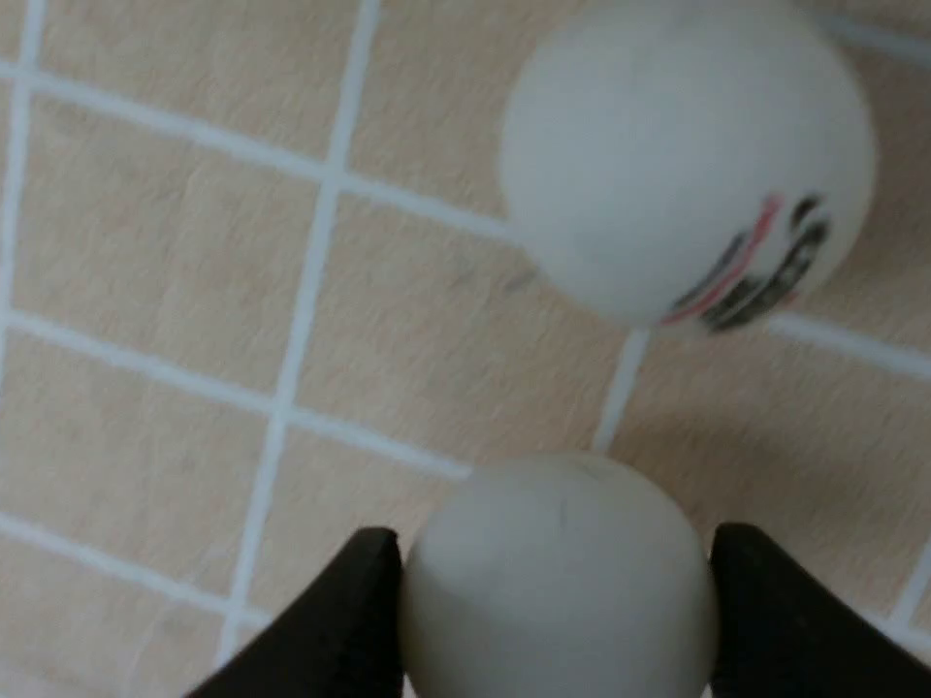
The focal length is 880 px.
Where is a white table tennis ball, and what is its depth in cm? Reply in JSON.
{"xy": [688, 163], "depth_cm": 8.0}
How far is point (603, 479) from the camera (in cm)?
9.8
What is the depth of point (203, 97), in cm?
12.5
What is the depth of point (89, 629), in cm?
15.2
